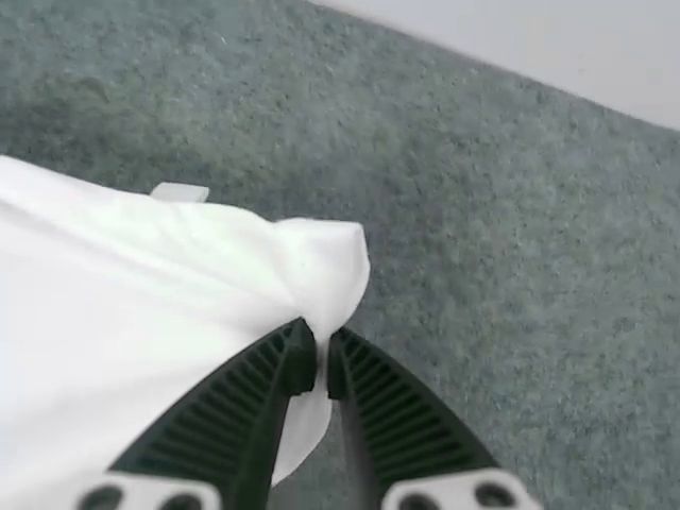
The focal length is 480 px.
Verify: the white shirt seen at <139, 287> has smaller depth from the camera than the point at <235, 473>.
nope
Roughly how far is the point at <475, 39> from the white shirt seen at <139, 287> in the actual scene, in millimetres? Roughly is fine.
about 275 millimetres
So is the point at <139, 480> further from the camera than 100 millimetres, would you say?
nope
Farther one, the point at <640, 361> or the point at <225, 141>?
the point at <640, 361>
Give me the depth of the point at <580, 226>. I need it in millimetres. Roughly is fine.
about 338 millimetres
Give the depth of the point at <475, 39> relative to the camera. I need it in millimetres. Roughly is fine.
about 325 millimetres
